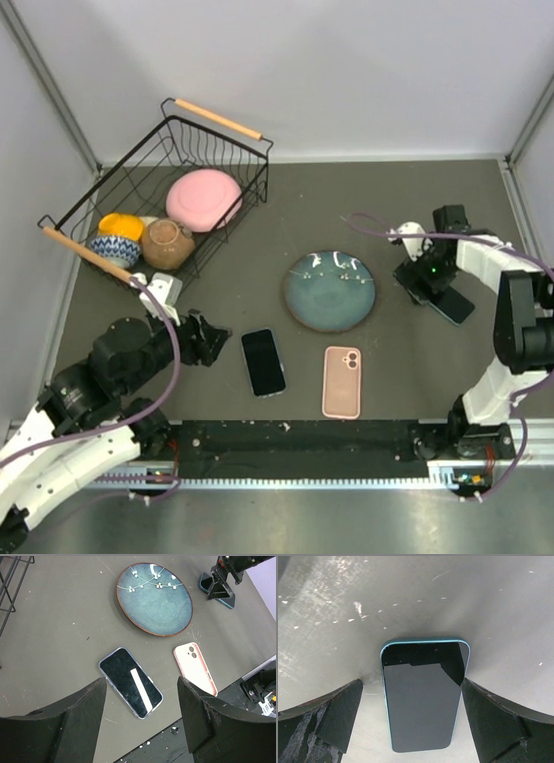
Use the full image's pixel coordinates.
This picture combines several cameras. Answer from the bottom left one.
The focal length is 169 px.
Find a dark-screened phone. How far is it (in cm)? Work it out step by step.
Pixel: (130, 682)
Edge pixels: (108, 654), (153, 710)
Apparent size = sqrt((153 - 108)^2 + (710 - 654)^2) = 72 px
Actual size ≈ 14.9 cm
Depth = focal length * actual size / apparent size = 169 * 14.9 / 72 = 35.0 cm
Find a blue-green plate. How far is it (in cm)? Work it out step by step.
Pixel: (154, 598)
Edge pixels: (124, 569), (184, 629)
Apparent size = sqrt((184 - 124)^2 + (629 - 569)^2) = 85 px
Actual size ≈ 20.8 cm
Depth = focal length * actual size / apparent size = 169 * 20.8 / 85 = 41.4 cm
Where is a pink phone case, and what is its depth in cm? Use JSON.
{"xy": [195, 668], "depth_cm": 43.5}
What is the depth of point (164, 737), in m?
0.355
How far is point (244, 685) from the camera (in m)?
0.471
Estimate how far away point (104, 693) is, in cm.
14.2
